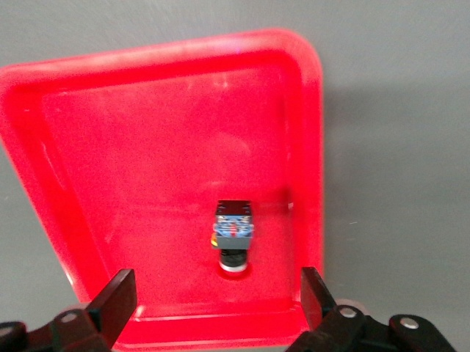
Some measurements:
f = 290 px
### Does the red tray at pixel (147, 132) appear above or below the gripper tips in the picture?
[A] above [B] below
A

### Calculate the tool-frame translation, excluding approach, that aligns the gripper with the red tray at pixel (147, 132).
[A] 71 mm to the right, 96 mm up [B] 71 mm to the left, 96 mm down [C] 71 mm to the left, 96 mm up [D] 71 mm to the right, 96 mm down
C

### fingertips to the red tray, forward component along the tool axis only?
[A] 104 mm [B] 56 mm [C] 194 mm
A

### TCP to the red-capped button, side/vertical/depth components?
7 mm to the right, 2 mm up, 105 mm forward.

